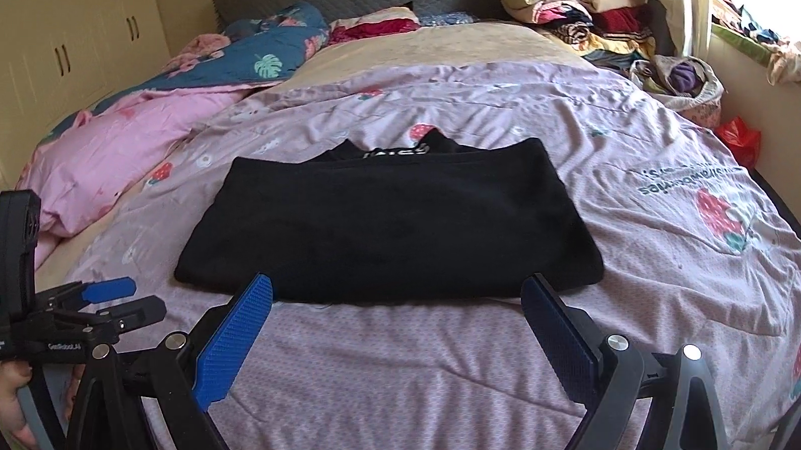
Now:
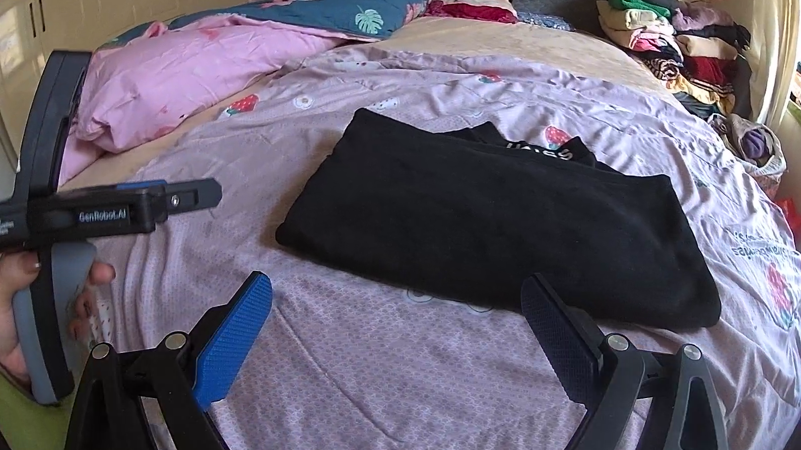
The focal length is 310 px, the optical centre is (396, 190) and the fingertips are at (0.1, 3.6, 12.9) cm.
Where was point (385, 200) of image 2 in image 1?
[246, 231]
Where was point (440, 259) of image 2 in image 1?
[282, 271]
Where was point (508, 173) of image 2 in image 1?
[352, 182]
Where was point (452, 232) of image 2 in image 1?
[292, 246]
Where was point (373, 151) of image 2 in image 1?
[243, 193]
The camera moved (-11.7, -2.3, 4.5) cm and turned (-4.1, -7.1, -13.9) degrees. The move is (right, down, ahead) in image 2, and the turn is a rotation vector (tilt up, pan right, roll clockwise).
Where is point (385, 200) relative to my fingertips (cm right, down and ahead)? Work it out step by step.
Match in image 1: (246, 231)
Lens distortion: too large to triangulate
Depth by eye ~ 27.9 cm
Right of the camera = (x - centre x) * depth / focal length = (385 - 396) * 27.9 / 310 = -1.0 cm
Down from the camera = (y - centre y) * depth / focal length = (200 - 190) * 27.9 / 310 = 0.9 cm
From the fingertips = (right, down, depth) - fingertips = (-1.0, 0.9, 27.9) - (0.1, 3.6, 12.9) = (-1.1, -2.7, 15.0) cm
Between the fingers? no
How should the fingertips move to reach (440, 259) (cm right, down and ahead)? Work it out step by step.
Match in image 1: (282, 271)
Lens distortion: too large to triangulate
Depth by eye ~ 23.1 cm
Right of the camera ~ 3.3 cm
Down from the camera ~ 5.3 cm
From the fingertips = (right, down, depth) - fingertips = (3.3, 5.3, 23.1) - (0.1, 3.6, 12.9) = (3.2, 1.7, 10.2) cm
Between the fingers? no
